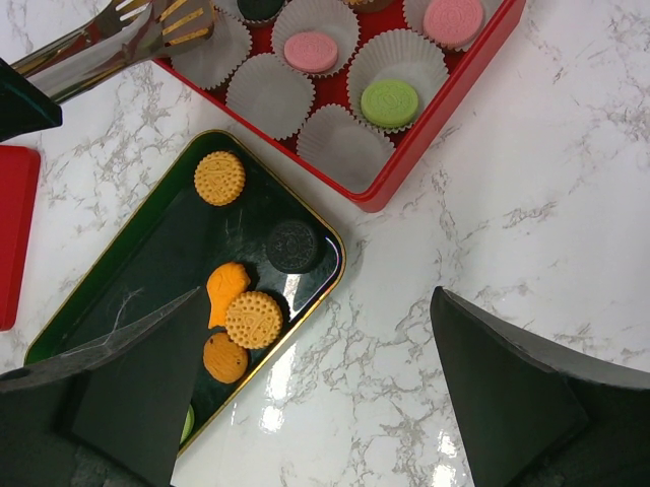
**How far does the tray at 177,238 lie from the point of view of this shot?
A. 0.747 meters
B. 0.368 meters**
B

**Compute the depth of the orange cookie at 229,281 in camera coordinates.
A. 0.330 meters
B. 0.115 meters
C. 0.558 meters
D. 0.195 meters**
A

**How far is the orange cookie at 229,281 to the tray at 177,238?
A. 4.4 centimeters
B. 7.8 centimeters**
B

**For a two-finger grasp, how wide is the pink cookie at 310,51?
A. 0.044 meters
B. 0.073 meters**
A

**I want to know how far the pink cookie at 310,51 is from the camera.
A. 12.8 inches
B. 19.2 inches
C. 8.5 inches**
A

